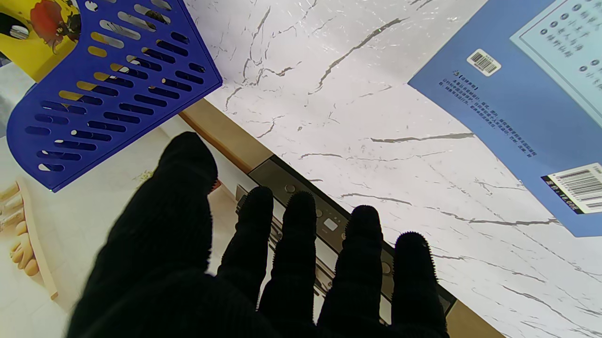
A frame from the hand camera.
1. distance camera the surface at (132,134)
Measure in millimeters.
about 389 mm
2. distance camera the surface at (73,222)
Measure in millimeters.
about 659 mm
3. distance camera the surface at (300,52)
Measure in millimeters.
about 253 mm
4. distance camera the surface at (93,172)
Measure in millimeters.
about 772 mm
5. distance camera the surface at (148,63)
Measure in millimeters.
about 374 mm
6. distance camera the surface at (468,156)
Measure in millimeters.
about 189 mm
